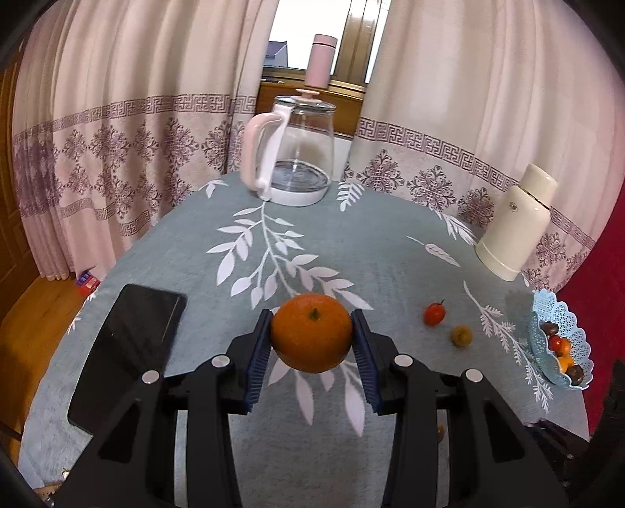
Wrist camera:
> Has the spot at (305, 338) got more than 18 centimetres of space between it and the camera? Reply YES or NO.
NO.
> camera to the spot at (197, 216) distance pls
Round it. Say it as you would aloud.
Thirty-three centimetres.
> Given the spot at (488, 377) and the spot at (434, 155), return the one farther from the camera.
The spot at (434, 155).
